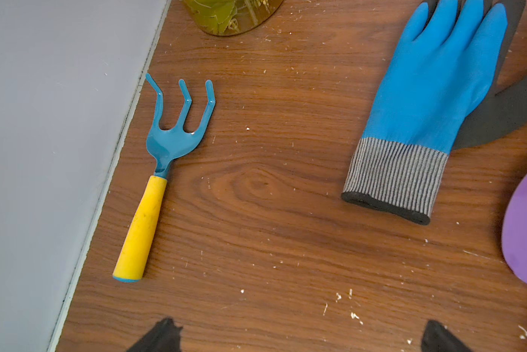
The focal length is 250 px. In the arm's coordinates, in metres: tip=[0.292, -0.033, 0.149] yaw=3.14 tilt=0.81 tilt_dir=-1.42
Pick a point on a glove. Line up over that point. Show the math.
Glove: pixel (440, 79)
Spot straight below the gripper: (321, 293)
Offset right in the image: about 0.122 m
Offset up in the image: about 0.177 m
Image right, in the arm's axes = (cos(yaw), sin(yaw)) = (cos(3.14), sin(3.14)) = (-1.000, 0.002)
Image up, in the arm's axes = (-sin(yaw), cos(yaw)) = (-0.002, -1.000)
Move = offset right * image right + offset up * image up = 0.122 * (-1.000, 0.002) + 0.177 * (-0.002, -1.000) = (-0.122, -0.177) m
Target = tip + move = (0.292, -0.033) + (-0.122, -0.177) = (0.170, -0.210) m
Distance to move = sqrt((-0.122)^2 + (-0.177)^2) = 0.215 m
Lined up before the move (within 0.02 m)? 0.215 >= 0.02, so no
